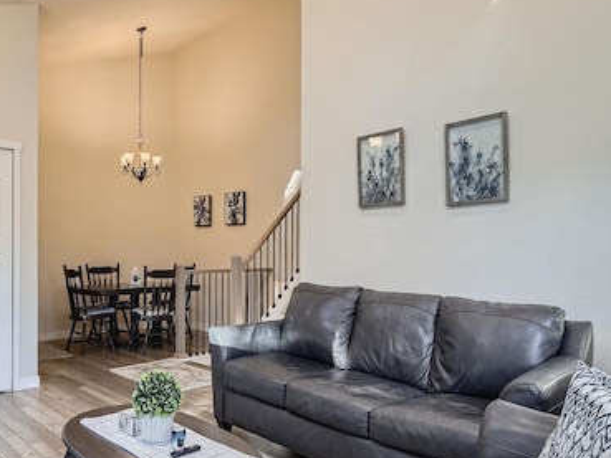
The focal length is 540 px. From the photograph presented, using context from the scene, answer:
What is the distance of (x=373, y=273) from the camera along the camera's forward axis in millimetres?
4309

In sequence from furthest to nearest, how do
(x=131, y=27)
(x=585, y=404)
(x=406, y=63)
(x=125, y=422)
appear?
(x=131, y=27) > (x=406, y=63) > (x=125, y=422) > (x=585, y=404)

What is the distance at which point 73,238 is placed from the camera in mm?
7384

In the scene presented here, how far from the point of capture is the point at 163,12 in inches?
250

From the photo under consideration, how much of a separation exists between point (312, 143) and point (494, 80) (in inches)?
64.8

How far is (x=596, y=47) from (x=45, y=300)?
22.2 ft

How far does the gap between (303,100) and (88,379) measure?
11.0 feet

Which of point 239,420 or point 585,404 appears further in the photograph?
point 239,420

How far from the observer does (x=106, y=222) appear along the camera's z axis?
7.79 meters

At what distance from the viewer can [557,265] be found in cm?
338

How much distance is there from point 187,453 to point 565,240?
2.47 meters

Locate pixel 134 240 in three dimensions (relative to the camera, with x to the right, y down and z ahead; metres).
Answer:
(-2.68, 0.18, 8.13)

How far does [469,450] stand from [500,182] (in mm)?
1815

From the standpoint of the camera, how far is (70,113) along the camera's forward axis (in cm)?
738

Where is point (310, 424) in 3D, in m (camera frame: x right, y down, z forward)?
(0.02, 1.09, 2.98)

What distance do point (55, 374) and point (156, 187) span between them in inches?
155

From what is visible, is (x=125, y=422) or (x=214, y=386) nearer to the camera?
(x=125, y=422)

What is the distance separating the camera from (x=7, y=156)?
4556 mm

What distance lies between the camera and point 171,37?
7.64 m

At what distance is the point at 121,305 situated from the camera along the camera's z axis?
6650 mm

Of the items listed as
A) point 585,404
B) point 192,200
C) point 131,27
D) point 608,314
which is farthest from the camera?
point 192,200

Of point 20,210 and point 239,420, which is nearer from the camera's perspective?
point 239,420

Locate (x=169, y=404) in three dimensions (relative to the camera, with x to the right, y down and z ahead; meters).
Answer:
(-0.57, 0.73, 2.17)
